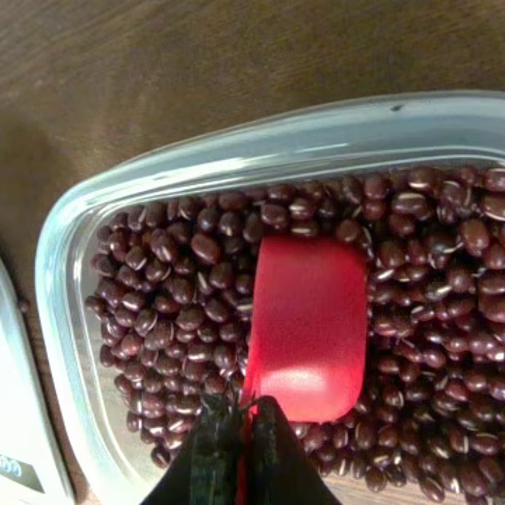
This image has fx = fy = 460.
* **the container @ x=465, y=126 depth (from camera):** 7 centimeters
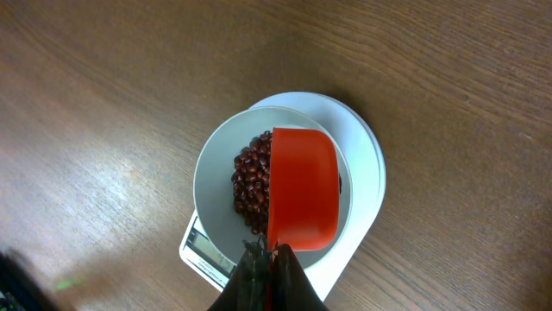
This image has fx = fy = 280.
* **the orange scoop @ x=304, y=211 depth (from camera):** 11 centimeters
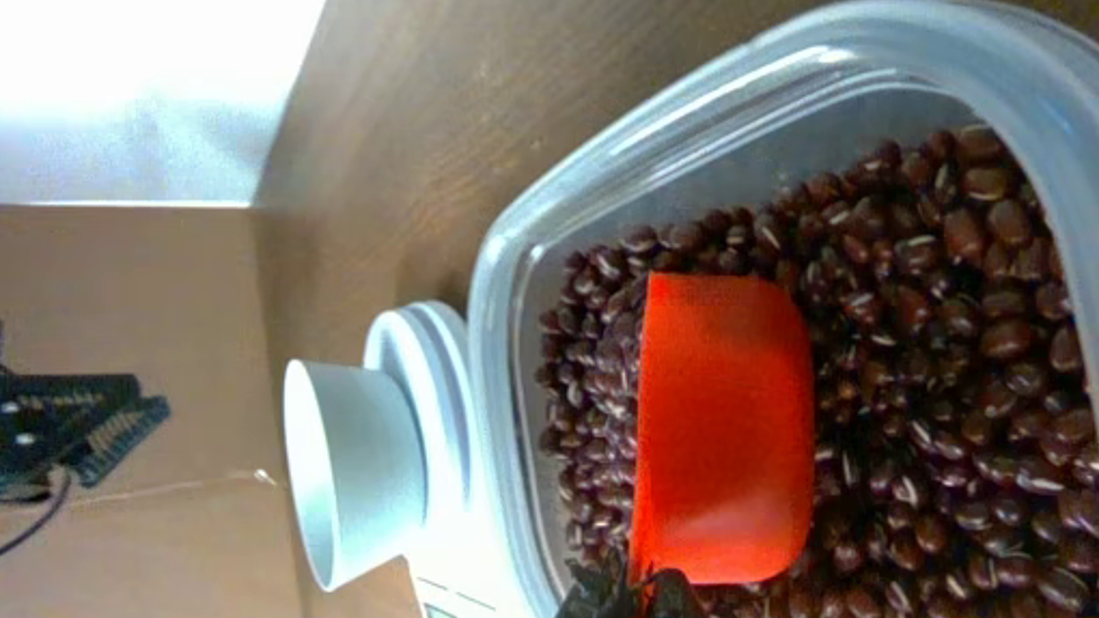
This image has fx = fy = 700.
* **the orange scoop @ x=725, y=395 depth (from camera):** 12 centimeters
